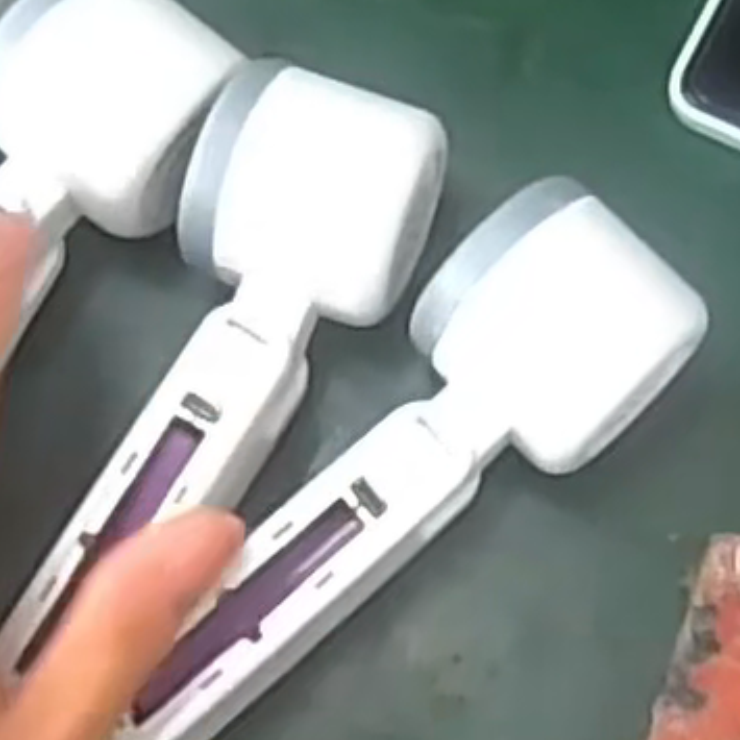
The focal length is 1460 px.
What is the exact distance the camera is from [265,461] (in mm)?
384

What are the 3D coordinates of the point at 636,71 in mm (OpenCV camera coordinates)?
(77, -86, 412)

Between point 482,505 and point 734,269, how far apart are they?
95 mm

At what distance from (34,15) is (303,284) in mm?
95

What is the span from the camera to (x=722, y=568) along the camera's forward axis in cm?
33.4

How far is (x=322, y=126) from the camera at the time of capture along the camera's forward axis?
14.18 inches

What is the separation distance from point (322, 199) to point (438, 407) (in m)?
0.058

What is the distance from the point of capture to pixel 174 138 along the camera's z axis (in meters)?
0.366

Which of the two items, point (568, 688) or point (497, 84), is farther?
point (497, 84)

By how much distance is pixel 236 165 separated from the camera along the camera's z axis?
35.6cm

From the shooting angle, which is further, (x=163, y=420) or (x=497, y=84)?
(x=497, y=84)

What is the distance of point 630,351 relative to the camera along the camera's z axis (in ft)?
1.149

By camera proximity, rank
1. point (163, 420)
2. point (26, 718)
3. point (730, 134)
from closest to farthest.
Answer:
point (26, 718)
point (163, 420)
point (730, 134)

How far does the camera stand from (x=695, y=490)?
1.250 feet

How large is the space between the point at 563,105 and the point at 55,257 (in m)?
0.146

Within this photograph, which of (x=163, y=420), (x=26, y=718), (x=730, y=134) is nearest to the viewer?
(x=26, y=718)

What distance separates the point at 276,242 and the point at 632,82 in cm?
12.2

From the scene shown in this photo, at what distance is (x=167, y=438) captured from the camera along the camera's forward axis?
35.4 cm

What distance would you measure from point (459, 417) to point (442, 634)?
2.32 inches

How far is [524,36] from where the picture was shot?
42.3 centimetres

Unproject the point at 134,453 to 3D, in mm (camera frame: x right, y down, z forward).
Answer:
(-54, 19, 352)

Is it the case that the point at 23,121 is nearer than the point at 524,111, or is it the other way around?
the point at 23,121

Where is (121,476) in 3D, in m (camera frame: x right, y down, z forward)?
(-0.057, 0.024, 0.350)
